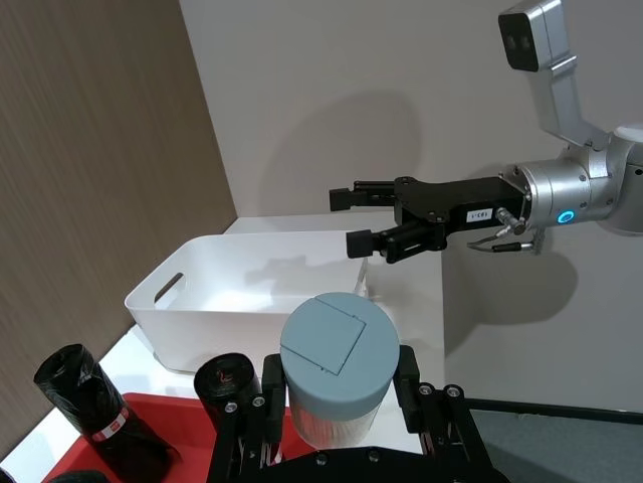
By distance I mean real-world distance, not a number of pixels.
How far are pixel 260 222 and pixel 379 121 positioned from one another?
36.2 centimetres

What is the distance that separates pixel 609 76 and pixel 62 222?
0.909 metres

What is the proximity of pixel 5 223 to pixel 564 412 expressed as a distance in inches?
51.24

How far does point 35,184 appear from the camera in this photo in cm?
50.1

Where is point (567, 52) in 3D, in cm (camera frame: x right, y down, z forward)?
(16.3, -12.3, 26.2)

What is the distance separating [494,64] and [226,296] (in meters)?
0.633

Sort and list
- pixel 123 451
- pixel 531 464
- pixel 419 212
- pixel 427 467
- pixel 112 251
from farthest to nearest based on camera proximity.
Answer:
pixel 531 464
pixel 112 251
pixel 123 451
pixel 419 212
pixel 427 467

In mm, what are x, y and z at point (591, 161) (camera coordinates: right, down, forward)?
(209, -59, 305)

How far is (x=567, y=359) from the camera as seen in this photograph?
987 millimetres

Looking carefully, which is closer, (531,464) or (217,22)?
(217,22)

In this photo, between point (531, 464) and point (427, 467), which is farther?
point (531, 464)

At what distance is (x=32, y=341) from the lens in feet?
1.615

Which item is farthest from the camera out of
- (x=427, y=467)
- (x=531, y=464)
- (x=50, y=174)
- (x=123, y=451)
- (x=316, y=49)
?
(x=531, y=464)

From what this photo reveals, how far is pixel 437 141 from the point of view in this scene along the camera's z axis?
0.802 m

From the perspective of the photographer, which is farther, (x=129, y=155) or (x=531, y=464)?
(x=531, y=464)

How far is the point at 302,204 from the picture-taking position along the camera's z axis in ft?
3.070

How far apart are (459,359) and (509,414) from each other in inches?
10.18

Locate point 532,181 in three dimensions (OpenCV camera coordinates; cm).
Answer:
(16.4, -4.3, 30.8)

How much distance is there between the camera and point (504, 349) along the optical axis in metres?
1.010

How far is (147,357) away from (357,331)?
1.662 feet

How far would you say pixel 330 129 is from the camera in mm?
837

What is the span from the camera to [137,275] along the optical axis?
2.193 ft

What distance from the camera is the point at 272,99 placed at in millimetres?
832
